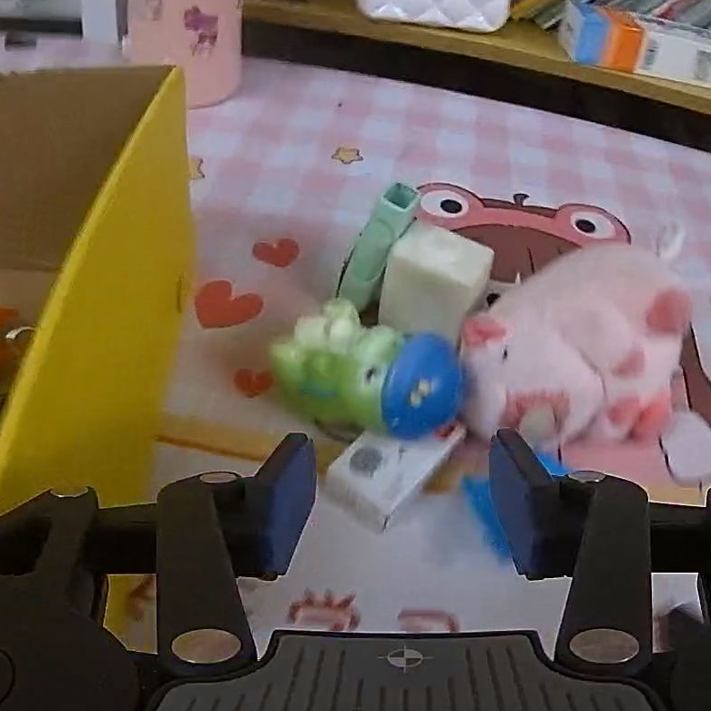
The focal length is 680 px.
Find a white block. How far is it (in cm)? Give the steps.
Position in the image: (434, 284)
Opposite edges: (386, 268), (485, 297)
Size in pixels = sqrt((485 - 386)**2 + (297 - 268)**2) = 103 px
True size ~ 4.5 cm
Depth = focal length * true size / size in pixels = 680 * 4.5 / 103 = 29.7 cm
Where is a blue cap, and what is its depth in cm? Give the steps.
Position in the image: (423, 387)
Opposite edges: (422, 333), (422, 435)
Size in pixels = 435 - 333 = 102 px
True size ~ 3.8 cm
Depth = focal length * true size / size in pixels = 680 * 3.8 / 102 = 25.3 cm
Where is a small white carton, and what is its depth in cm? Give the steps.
Position in the image: (389, 475)
Opposite edges: (363, 434), (423, 490)
Size in pixels = sqrt((423 - 363)**2 + (490 - 434)**2) = 82 px
True size ~ 3.2 cm
Depth = focal length * true size / size in pixels = 680 * 3.2 / 82 = 26.5 cm
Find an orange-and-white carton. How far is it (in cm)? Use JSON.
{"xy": [644, 43], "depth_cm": 52.2}
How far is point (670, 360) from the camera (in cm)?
28.0
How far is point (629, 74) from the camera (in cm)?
53.8
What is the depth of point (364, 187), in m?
0.422
